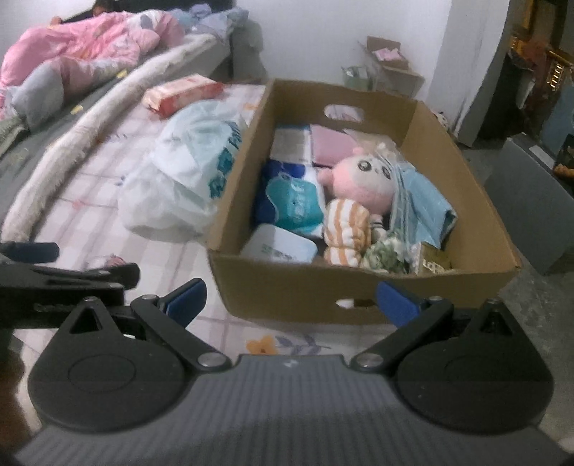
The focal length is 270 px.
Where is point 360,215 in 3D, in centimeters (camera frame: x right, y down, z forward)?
(7.8, -0.6, 30.0)

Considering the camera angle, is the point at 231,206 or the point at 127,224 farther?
the point at 127,224

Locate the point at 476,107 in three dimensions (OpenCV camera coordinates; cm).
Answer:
(116.1, -71.0, 128.2)

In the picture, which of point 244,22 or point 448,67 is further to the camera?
point 244,22

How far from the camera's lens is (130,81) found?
60.1 cm

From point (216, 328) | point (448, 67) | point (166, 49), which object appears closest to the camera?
point (216, 328)

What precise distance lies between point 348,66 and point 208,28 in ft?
3.574

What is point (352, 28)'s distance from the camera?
1578 mm

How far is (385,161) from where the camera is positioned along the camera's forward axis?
1.150ft

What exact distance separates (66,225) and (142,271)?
0.630 ft

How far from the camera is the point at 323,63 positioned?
5.937 feet

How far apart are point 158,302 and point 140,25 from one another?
4.411 ft

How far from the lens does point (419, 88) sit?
1492 mm

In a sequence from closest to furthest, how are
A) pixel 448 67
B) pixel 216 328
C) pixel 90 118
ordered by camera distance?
pixel 216 328
pixel 90 118
pixel 448 67

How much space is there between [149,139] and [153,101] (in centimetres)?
13.7

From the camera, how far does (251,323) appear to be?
26.9 centimetres

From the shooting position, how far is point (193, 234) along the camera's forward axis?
34.3 cm

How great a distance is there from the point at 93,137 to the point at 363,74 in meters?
1.752

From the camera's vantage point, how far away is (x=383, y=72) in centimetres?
150.0

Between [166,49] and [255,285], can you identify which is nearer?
[255,285]

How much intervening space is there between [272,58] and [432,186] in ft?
6.266

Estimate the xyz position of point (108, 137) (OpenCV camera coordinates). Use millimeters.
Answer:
(-421, -191, 491)

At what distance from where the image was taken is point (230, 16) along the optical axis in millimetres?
1355
